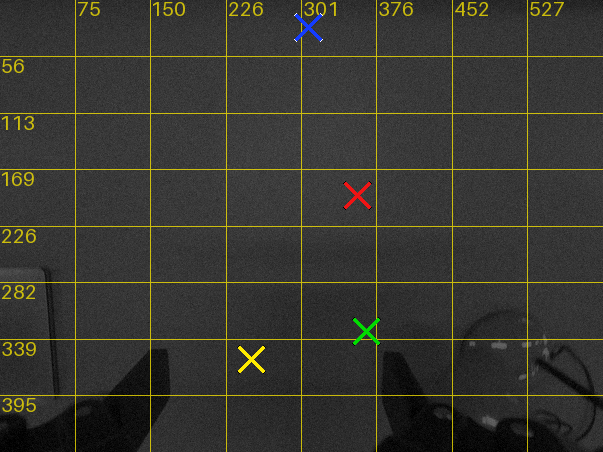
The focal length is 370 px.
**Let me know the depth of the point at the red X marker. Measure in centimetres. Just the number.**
54.3

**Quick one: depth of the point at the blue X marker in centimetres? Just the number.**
52.4

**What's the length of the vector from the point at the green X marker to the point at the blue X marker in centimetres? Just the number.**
46.0

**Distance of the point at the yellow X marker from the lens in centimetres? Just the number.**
56.4

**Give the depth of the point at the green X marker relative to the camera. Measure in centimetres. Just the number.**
56.0

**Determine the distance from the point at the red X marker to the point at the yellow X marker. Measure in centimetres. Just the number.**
30.0

